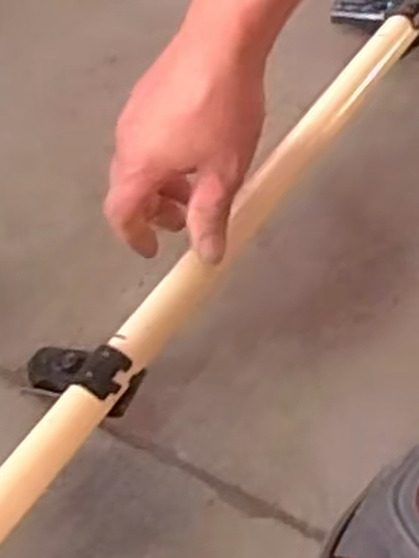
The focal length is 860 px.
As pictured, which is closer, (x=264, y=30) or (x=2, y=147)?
(x=264, y=30)

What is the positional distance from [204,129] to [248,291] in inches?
6.36

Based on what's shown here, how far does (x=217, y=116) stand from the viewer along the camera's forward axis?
0.478m

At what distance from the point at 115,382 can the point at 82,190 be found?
0.190 m

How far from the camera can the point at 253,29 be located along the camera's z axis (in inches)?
17.64

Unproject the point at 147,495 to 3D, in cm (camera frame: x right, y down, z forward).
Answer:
(-3.9, 13.6, 53.2)

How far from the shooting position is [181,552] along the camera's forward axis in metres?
0.512

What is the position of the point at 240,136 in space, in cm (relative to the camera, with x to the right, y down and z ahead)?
(1.8, -7.8, 48.6)

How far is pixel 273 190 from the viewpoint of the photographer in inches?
23.90

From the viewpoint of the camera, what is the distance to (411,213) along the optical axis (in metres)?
0.652

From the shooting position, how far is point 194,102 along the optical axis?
47.7 centimetres

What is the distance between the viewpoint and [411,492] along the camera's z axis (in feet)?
1.624

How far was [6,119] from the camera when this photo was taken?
2.259 feet

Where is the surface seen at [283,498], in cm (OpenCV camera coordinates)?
(4.7, 13.9, 53.5)

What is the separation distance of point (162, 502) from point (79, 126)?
307 mm

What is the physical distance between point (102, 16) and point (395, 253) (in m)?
0.318

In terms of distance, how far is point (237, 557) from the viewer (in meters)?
0.510

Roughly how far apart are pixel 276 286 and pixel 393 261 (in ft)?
0.301

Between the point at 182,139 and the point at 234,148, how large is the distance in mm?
29
